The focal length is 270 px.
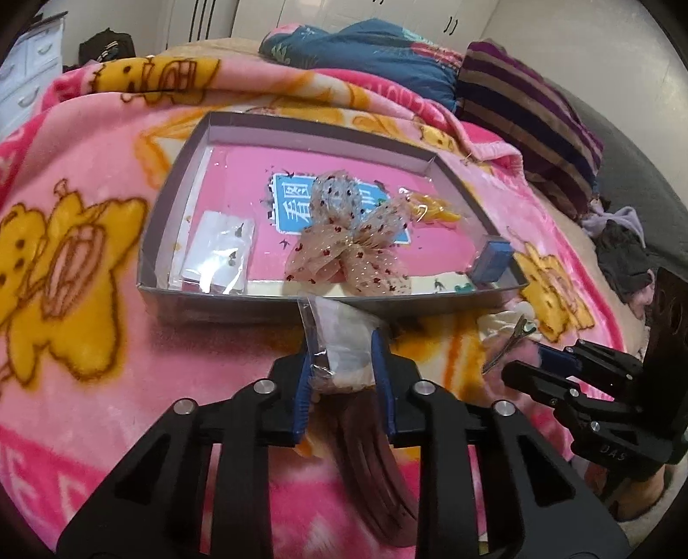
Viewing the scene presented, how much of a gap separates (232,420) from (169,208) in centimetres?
15.3

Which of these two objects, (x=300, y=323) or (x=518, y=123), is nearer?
(x=300, y=323)

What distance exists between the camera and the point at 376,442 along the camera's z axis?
134 millimetres

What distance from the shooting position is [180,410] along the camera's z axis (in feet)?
0.203

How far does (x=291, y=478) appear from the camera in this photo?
107mm

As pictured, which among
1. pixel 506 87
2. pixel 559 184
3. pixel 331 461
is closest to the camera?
pixel 331 461

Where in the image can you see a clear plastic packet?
[339,340]

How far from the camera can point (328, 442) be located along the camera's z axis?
126mm

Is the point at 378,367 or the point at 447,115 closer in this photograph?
the point at 378,367

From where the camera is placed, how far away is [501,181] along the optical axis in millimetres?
488

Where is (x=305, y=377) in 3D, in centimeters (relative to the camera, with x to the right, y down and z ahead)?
(-1.3, 3.3, 8.5)

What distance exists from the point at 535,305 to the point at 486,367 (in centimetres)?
17.8

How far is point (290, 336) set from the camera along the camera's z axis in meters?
0.155

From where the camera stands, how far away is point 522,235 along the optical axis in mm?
359

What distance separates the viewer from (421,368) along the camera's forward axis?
17.2cm

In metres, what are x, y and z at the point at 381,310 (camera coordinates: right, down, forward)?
(0.023, 0.019, 0.160)

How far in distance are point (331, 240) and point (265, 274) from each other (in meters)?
0.049

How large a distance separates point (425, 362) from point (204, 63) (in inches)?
18.06
